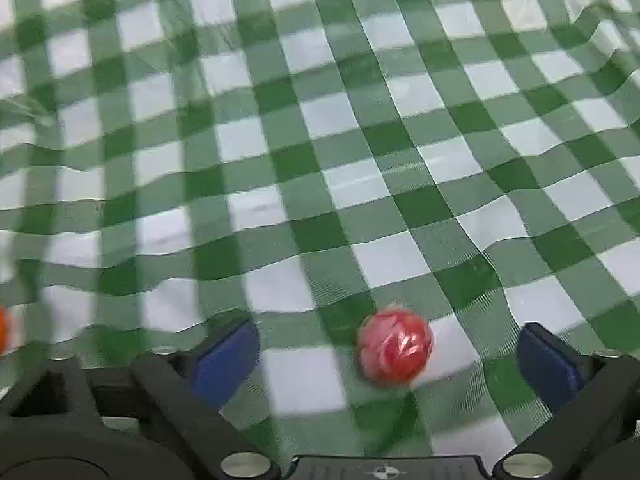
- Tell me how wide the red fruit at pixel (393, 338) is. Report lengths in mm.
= 29
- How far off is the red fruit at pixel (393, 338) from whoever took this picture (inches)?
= 7.1
